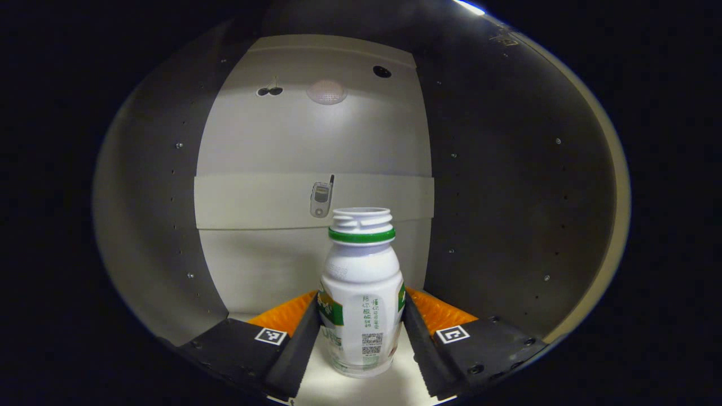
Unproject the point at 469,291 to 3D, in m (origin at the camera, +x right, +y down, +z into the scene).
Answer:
(0.159, 0.143, 0.198)

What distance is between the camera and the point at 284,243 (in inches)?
8.15

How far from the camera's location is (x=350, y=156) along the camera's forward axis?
23.6 centimetres

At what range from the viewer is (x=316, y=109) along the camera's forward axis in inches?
8.56

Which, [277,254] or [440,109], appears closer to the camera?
[277,254]

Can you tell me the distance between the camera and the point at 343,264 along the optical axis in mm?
95

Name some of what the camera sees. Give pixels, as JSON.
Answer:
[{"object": "cabinet shelf", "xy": [316, 389]}]

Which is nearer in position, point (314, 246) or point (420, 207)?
point (314, 246)

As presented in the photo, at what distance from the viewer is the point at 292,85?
0.203 m

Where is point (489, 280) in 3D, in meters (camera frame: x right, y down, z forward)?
(0.168, 0.111, 0.170)

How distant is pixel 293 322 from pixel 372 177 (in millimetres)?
213

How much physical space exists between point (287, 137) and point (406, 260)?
274 mm

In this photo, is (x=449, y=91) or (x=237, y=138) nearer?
(x=237, y=138)

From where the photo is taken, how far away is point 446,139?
245mm

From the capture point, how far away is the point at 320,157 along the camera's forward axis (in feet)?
0.729

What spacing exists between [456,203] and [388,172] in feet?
0.372

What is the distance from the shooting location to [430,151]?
28.3 cm

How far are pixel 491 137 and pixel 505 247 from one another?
15.3cm
